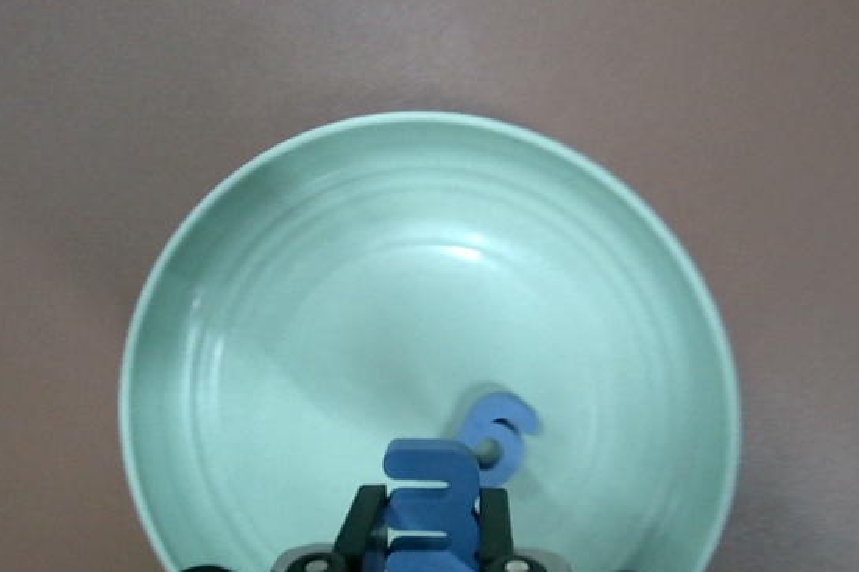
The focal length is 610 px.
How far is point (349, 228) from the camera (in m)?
0.209
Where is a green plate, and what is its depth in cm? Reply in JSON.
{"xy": [393, 267], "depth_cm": 21.1}
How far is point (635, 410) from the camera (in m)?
0.206
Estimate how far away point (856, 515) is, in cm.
21.0
